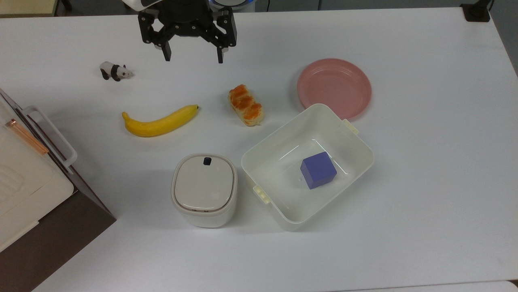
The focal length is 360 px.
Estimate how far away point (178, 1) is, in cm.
48.5
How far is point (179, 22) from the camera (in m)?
0.518
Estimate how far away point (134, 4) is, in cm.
43.6
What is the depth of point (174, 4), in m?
0.489
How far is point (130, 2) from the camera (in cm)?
43.5
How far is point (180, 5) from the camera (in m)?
0.491
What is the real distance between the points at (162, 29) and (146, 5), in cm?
13.7
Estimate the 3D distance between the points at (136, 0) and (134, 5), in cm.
0.7
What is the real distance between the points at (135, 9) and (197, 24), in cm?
12.6
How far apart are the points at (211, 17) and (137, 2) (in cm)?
13.6
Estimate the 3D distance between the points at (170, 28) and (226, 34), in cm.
8.7
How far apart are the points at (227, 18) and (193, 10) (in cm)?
6.2
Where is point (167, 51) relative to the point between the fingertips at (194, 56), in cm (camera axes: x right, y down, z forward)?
-4.3, -0.5, -1.7
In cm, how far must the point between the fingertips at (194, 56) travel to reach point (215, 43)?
6.7
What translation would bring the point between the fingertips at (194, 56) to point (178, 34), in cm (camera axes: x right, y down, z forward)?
-1.4, -2.0, -6.4
